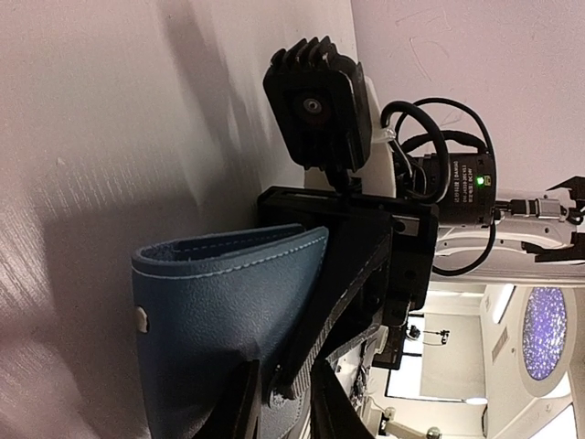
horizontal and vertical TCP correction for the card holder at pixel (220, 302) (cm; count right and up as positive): (-1.6, 3.3)
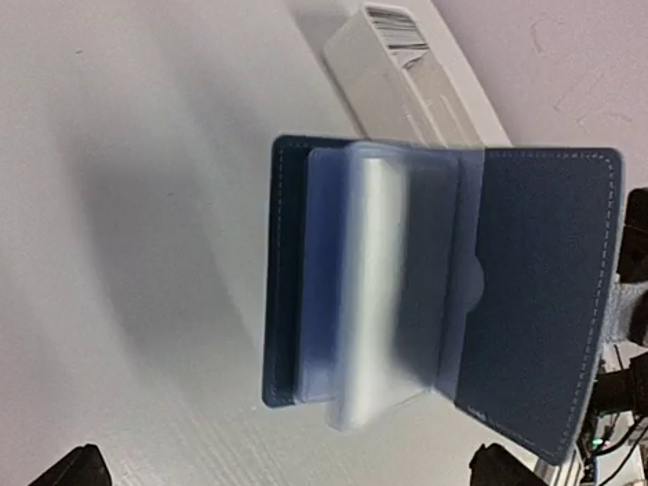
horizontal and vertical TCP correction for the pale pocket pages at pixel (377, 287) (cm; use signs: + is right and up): (2.6, 1.6)
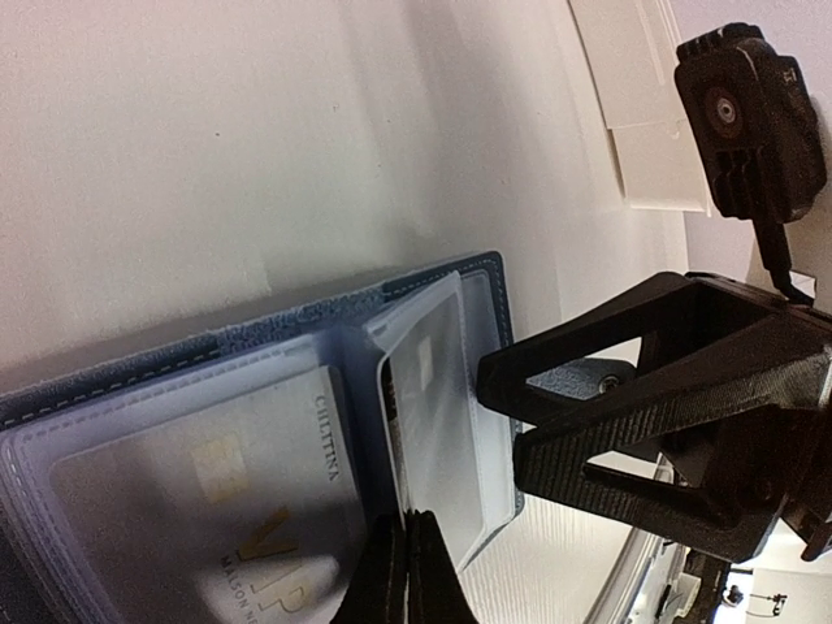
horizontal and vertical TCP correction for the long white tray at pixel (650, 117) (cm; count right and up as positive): (16.1, 9.5)
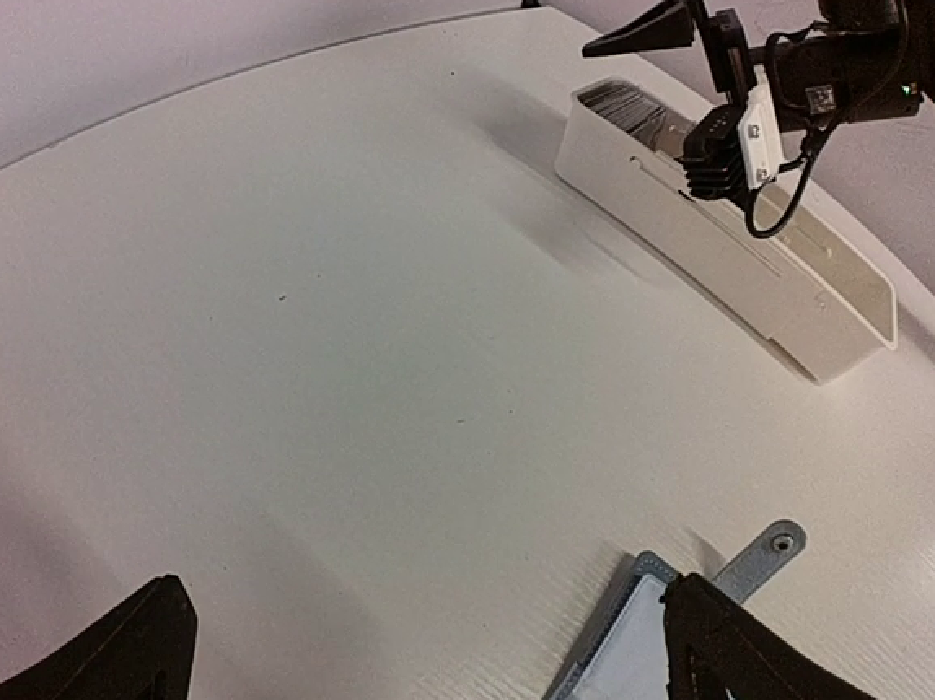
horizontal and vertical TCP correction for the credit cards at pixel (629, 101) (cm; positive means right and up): (14.7, 8.5)
